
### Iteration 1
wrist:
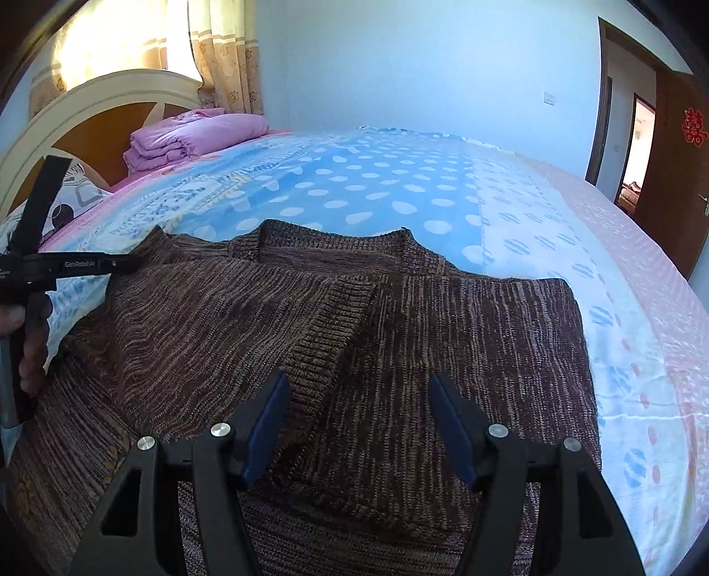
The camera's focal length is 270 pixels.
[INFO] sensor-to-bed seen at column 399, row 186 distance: 37.4 cm

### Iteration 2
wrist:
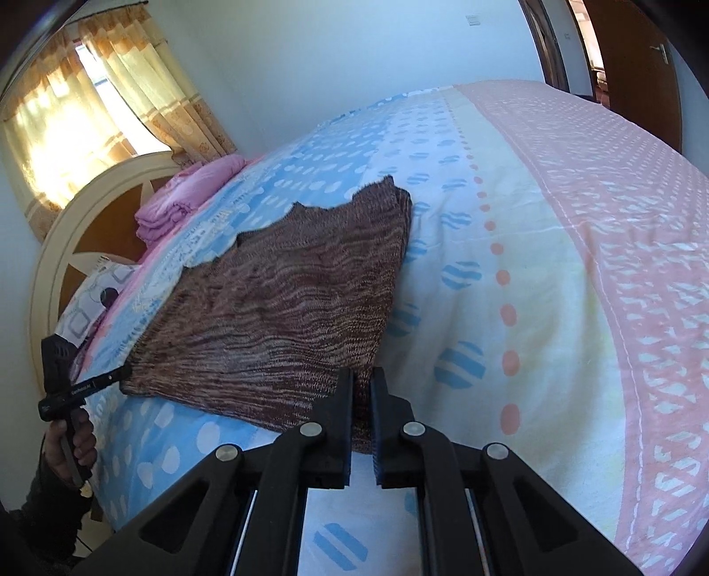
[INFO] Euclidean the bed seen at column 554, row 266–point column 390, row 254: 12.8 cm

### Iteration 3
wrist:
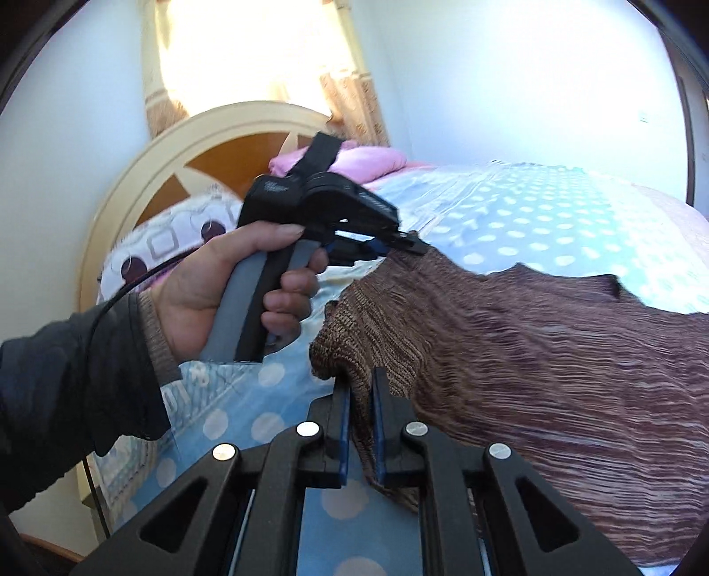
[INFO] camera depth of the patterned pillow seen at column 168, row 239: 62.1 cm

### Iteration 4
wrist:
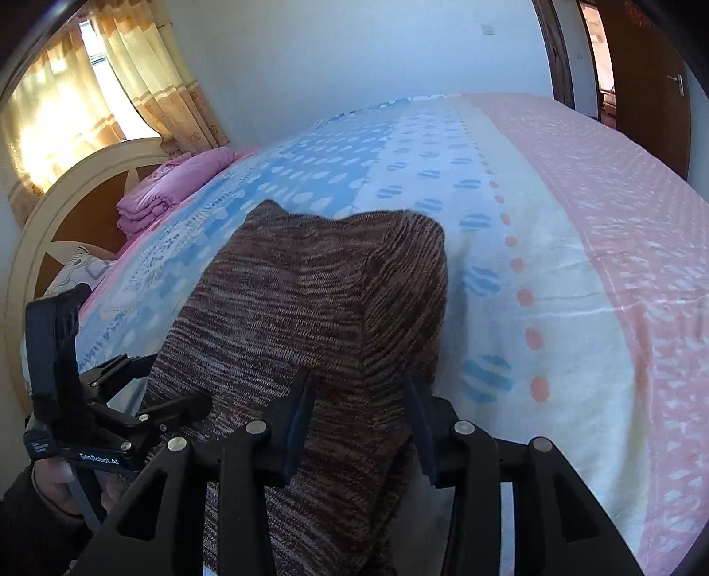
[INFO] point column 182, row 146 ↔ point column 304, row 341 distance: 173.0 cm
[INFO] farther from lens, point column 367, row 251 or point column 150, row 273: Point column 150, row 273
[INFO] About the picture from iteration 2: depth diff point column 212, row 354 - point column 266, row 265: -5.6 cm

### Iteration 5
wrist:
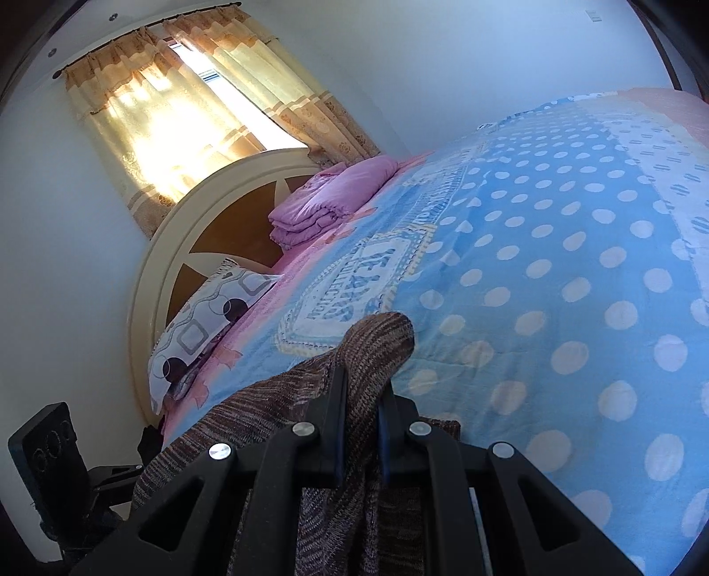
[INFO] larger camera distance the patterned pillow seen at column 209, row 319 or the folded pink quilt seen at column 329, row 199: The folded pink quilt
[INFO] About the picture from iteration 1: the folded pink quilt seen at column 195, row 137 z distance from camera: 70.6 cm
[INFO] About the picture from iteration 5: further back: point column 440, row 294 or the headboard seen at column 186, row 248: The headboard seen at column 186, row 248
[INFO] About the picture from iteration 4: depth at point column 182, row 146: 116.8 cm
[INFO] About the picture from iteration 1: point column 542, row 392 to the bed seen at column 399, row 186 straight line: 34.2 cm
